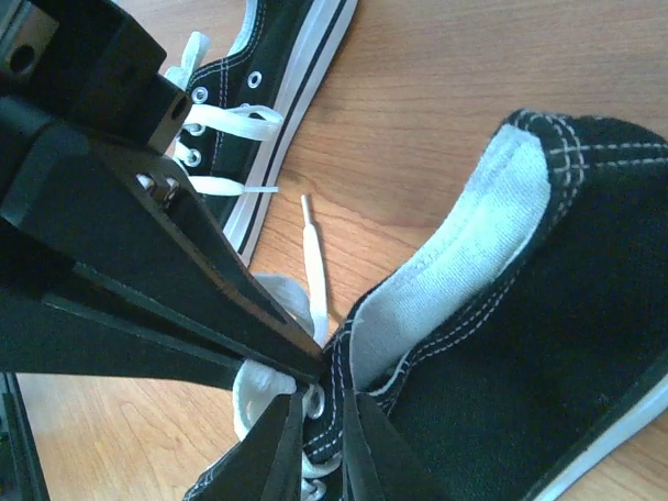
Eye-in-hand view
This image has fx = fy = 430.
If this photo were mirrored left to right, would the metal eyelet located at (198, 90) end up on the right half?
Yes.

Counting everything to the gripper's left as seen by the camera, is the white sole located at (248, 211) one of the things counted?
Yes.

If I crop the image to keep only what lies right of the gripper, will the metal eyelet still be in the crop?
No.

